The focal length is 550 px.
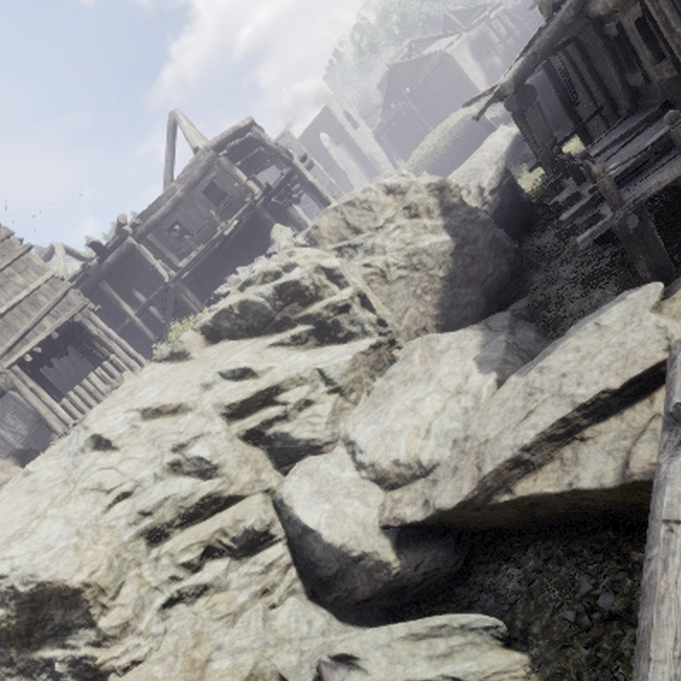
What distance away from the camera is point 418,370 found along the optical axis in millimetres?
12952

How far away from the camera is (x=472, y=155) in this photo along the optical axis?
37.5 m

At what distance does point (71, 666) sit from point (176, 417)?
15.8ft

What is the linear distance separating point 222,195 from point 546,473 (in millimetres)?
27977

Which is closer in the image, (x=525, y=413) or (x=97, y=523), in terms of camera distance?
(x=525, y=413)

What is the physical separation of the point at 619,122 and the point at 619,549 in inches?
462

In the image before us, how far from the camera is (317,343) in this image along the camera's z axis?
13749 mm

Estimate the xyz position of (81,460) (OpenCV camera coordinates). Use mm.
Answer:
(-5193, 2425, 10674)

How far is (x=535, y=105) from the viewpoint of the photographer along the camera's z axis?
1542cm

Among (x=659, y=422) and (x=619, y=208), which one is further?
(x=619, y=208)

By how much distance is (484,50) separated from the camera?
57.4 m

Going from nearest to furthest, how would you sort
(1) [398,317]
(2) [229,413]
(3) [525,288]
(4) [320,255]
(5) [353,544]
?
(5) [353,544] < (2) [229,413] < (4) [320,255] < (1) [398,317] < (3) [525,288]

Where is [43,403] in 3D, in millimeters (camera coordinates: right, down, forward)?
(-9349, 2044, 17022)

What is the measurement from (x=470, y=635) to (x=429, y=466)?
2.76 m

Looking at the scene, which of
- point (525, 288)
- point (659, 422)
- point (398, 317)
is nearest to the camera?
point (659, 422)

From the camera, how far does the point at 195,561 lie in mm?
9257

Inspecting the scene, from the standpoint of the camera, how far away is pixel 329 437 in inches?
443

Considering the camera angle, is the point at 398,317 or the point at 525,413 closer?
the point at 525,413

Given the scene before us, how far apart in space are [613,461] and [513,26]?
6684 centimetres

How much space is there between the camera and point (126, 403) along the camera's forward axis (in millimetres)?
11688

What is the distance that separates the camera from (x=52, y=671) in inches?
323

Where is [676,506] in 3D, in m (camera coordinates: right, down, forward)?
(2.22, 1.11, 3.55)

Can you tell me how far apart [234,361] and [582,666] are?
8.71m
